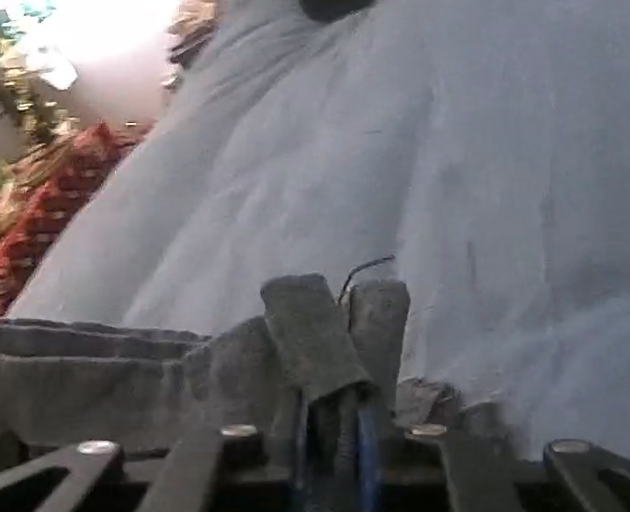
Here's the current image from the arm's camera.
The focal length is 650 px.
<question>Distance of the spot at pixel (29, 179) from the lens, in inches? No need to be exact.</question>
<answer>It's roughly 63 inches from the lens.</answer>
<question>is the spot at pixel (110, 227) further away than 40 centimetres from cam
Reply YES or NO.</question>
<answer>YES.</answer>
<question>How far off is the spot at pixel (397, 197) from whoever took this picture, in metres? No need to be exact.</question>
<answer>0.40 metres from the camera.</answer>
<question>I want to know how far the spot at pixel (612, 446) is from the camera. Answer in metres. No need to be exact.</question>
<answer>0.18 metres.</answer>
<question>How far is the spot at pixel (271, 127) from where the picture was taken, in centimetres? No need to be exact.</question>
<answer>The depth is 71 centimetres.</answer>
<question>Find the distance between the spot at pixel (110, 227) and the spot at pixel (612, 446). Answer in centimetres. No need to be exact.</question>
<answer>That's roughly 65 centimetres.</answer>
